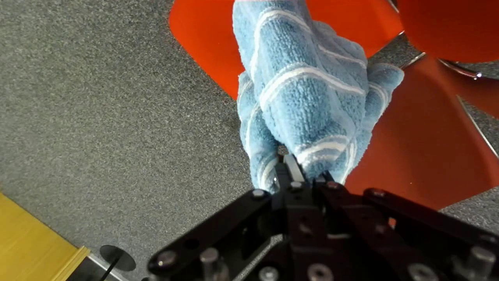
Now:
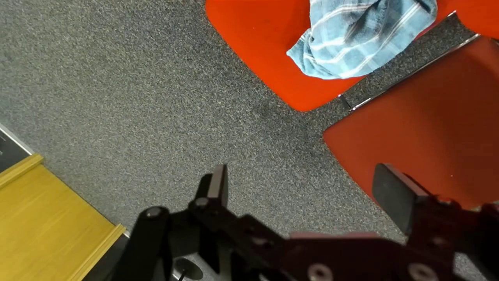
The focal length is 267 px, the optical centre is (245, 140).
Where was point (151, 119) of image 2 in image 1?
[116, 134]
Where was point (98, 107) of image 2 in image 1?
[57, 123]
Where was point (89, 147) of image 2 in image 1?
[48, 165]
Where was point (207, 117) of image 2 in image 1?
[176, 130]
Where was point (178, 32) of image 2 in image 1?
[143, 45]
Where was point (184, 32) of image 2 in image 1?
[149, 45]
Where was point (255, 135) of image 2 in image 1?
[225, 148]
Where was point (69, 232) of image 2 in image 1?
[24, 259]
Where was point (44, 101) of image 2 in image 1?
out of view
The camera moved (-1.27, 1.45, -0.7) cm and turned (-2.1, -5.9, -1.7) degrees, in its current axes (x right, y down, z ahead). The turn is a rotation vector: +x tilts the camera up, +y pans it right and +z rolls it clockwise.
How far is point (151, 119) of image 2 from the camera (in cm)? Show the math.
Match in image 1: (116, 134)
Lens distortion: small
Without the rotation = (116, 134) rotated by (2.1, 5.9, 1.7) degrees = (149, 121)
Shift in x = 149 − 151 = -2 px, too small to triangulate
Estimated depth ≈ 162.7 cm
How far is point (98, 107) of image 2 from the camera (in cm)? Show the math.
Match in image 1: (57, 123)
Lens distortion: small
Without the rotation = (57, 123) rotated by (2.1, 5.9, 1.7) degrees = (96, 110)
Shift in y = 110 − 107 = 3 px, too small to triangulate
Estimated depth ≈ 174.1 cm
